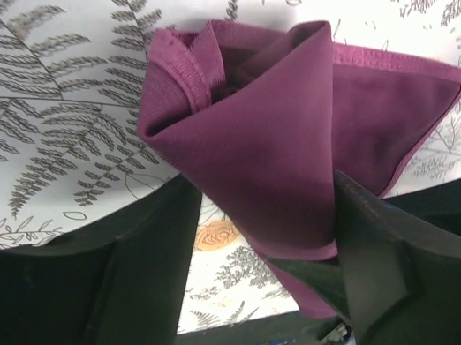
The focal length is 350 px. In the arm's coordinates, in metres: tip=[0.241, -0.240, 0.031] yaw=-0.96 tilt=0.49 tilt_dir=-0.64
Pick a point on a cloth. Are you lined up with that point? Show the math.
Cloth: pixel (257, 111)
Going straight down, the gripper lands at: (250, 157)
Offset right in the picture ≈ -0.011 m (measured in the arm's xy plane; from this camera angle, the point appears right of the landing spot)
Offset up in the picture ≈ 0.054 m
Picture right, in the arm's axes = (cos(yaw), sin(yaw)) = (cos(-0.96), sin(-0.96)) = (0.574, -0.819)
Picture up, in the arm's axes = (-sin(yaw), cos(yaw)) = (0.819, 0.574)
Move = offset right × picture right + offset up × picture up = -0.011 × (0.574, -0.819) + 0.054 × (0.819, 0.574) = (0.038, 0.040) m
Target = tip + move = (0.241, -0.240) + (0.038, 0.040) = (0.279, -0.200) m
Distance to move = √(0.038² + 0.040²) = 0.055 m
Lined up (within 0.02 m)? 0.055 ≥ 0.02, so no
